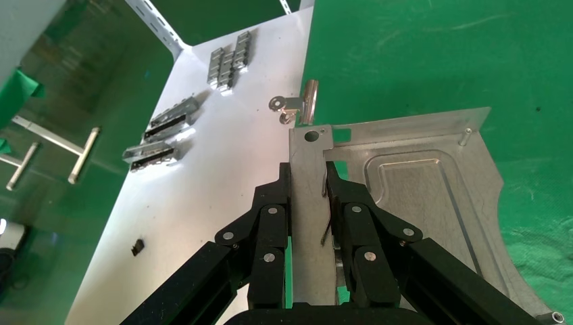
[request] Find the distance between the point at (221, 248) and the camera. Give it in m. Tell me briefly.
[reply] Seen from the camera, the point at (221, 248) lies at a depth of 0.102 m.
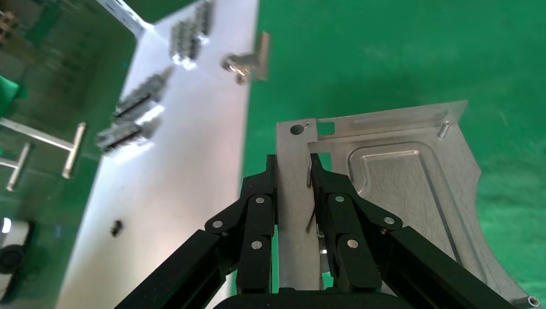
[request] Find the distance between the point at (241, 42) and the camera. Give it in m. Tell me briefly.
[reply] Seen from the camera, the point at (241, 42) lies at a depth of 0.581 m.
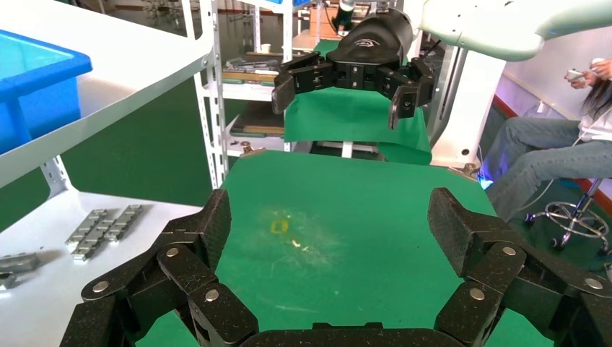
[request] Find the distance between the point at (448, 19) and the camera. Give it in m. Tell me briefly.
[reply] Seen from the camera, the point at (448, 19) lies at a depth of 0.539 m.
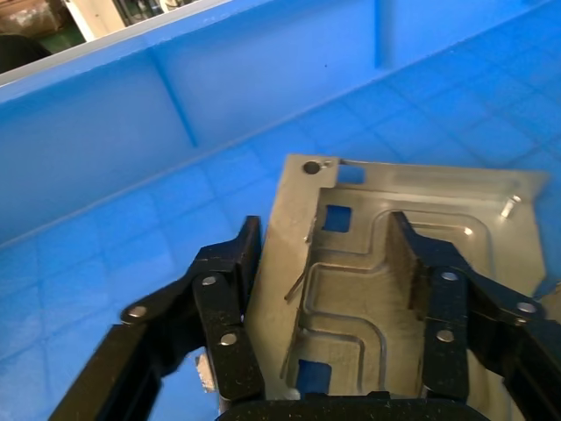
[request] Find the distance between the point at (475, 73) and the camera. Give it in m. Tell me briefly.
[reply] Seen from the camera, the point at (475, 73) lies at a depth of 0.308 m.
